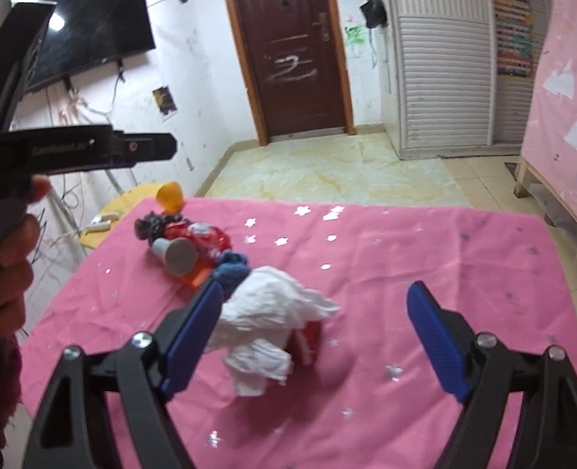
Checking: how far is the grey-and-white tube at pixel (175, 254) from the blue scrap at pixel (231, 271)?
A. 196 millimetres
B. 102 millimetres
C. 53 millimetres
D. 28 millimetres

C. 53 millimetres

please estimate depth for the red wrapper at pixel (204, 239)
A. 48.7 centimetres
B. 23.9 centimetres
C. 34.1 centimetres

B. 23.9 centimetres

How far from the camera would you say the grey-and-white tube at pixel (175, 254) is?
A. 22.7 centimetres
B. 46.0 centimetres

A. 22.7 centimetres

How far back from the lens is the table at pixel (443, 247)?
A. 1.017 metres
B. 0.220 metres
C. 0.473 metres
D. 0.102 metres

B. 0.220 metres

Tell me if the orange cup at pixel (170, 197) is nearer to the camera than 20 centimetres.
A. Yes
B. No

B. No

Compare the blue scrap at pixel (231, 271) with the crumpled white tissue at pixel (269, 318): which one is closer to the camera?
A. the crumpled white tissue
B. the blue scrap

A. the crumpled white tissue

